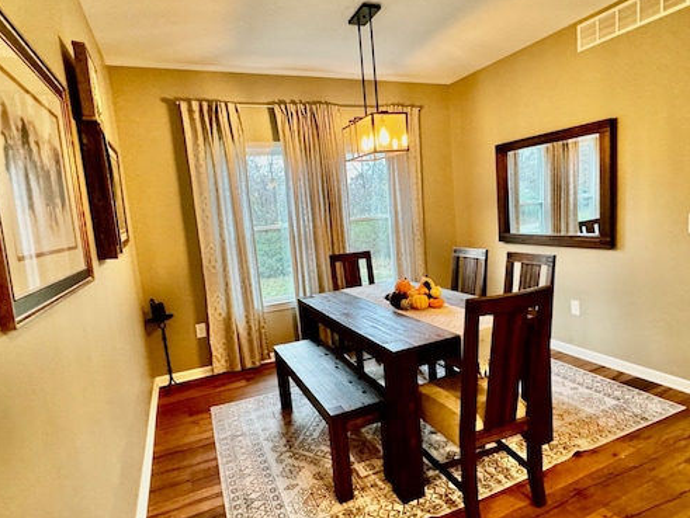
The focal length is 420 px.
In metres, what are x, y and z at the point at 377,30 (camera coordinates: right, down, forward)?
(0.25, -1.68, 3.08)

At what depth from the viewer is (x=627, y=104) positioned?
280 cm

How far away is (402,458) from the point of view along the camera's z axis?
74.6 inches

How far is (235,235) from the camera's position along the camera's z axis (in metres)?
3.73

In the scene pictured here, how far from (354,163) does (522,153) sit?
1569 mm

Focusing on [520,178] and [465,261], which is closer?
[465,261]

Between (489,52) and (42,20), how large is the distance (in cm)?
331

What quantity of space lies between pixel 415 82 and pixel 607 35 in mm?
1890

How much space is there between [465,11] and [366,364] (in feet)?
9.34

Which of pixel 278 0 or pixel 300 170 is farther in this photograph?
pixel 300 170

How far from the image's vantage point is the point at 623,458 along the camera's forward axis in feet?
6.80

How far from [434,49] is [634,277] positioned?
95.1 inches

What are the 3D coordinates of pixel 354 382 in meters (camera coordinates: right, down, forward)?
(0.06, 0.66, 2.23)

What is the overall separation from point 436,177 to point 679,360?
8.93 ft

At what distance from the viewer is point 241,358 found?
12.6 ft

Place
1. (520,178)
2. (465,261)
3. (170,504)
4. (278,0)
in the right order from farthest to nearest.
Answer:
(520,178) > (465,261) > (278,0) > (170,504)

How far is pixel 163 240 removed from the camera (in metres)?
3.65

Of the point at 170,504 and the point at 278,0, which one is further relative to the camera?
the point at 278,0

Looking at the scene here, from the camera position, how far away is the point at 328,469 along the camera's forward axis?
7.34ft

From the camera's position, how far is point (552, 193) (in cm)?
340

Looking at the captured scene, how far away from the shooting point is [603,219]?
3.04 meters

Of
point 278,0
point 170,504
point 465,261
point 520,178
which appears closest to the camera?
point 170,504

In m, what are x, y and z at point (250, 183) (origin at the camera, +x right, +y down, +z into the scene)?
(-0.83, -0.68, 3.84)
